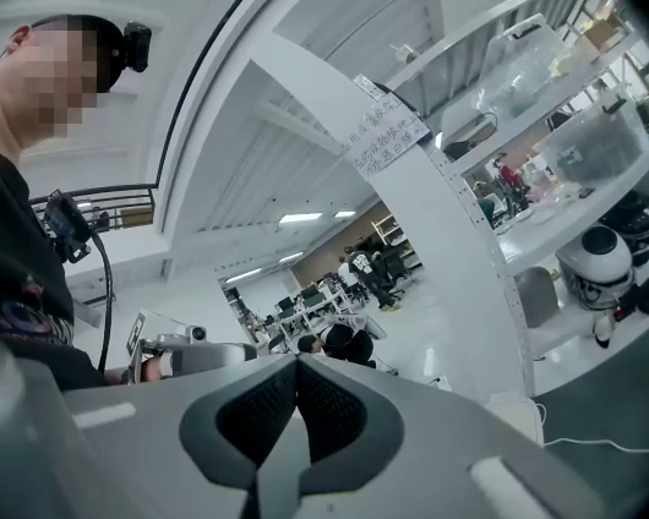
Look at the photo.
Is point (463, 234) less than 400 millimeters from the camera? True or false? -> false
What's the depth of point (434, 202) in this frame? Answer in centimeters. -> Its depth is about 59 centimeters.
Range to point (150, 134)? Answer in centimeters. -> About 151 centimeters from the camera.
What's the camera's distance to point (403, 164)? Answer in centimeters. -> About 61 centimeters from the camera.
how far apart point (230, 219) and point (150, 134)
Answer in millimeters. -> It's about 1752 millimeters.
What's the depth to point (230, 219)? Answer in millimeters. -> About 2799 millimeters.
